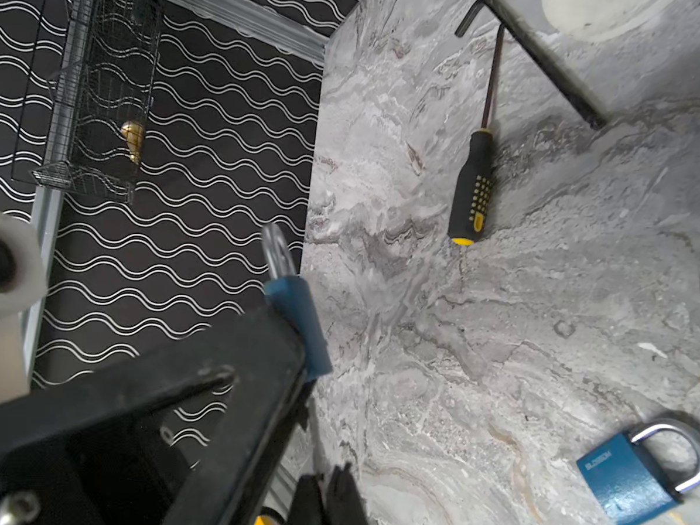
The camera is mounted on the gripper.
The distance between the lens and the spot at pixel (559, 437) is 11 in.
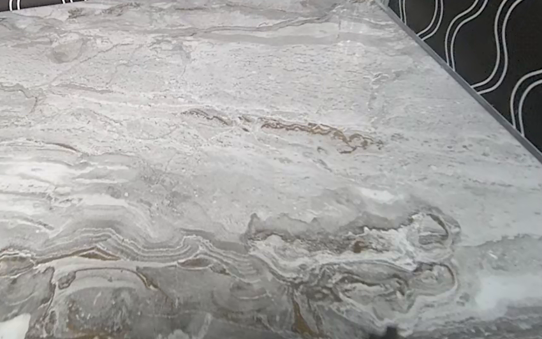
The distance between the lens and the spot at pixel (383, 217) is 10 in.
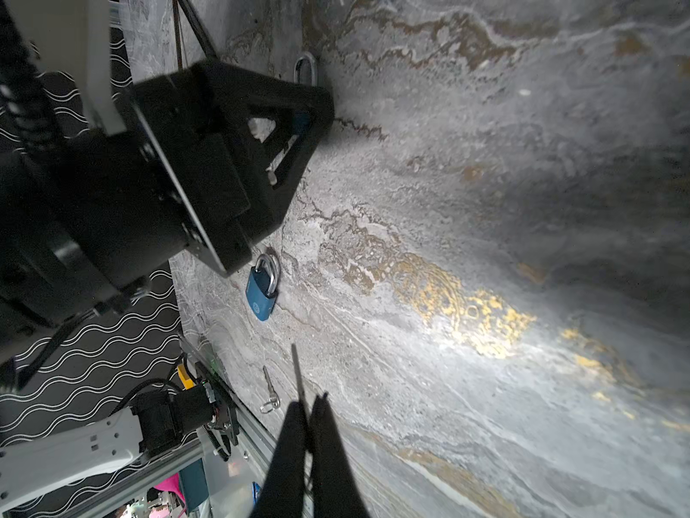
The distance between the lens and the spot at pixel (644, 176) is 3 in.
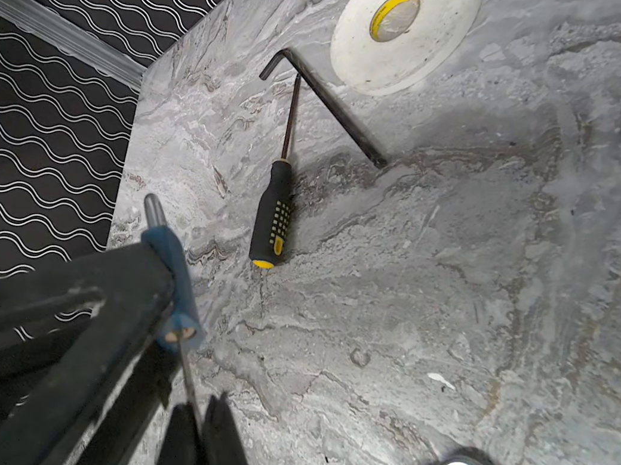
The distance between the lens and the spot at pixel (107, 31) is 26 in.
